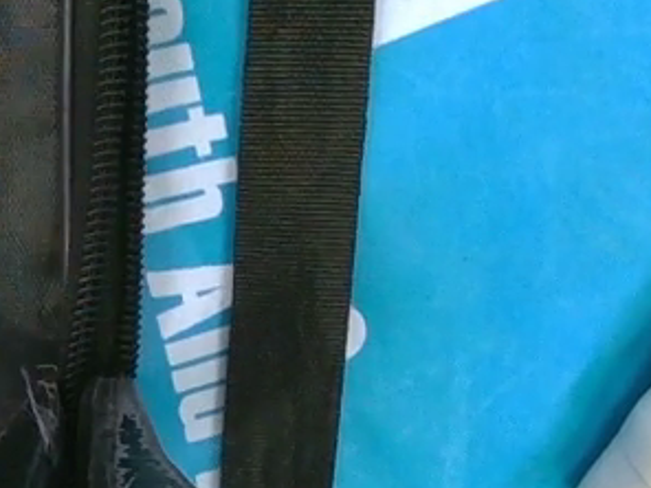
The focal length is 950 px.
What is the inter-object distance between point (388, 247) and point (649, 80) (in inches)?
1.93

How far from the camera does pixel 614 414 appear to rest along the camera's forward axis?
18.2 cm

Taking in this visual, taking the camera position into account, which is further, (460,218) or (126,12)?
(460,218)

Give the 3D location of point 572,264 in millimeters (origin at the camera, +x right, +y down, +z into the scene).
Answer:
(41, 4, 170)

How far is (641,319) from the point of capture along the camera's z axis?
177 mm

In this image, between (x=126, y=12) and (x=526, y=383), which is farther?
(x=526, y=383)

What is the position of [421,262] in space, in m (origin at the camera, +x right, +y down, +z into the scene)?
(0.015, 0.003, 0.164)

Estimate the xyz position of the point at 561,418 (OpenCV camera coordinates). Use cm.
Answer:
(4.1, 3.1, 17.9)

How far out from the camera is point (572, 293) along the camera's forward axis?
172 millimetres

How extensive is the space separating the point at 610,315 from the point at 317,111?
64 millimetres

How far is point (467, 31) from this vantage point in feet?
0.505

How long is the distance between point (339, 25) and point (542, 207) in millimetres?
47

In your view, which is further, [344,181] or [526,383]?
[526,383]

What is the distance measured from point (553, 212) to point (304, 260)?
0.042 m

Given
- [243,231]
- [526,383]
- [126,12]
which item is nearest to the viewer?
[126,12]

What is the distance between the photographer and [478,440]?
17.7 centimetres

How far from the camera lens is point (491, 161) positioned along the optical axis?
161 millimetres

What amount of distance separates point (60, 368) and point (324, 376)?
0.045 metres

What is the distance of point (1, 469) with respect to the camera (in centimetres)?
9.8

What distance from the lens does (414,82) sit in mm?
154

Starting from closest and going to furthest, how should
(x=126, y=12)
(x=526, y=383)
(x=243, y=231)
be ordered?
(x=126, y=12)
(x=243, y=231)
(x=526, y=383)

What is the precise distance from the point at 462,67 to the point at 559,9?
0.056 ft

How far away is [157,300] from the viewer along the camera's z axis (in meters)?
0.154
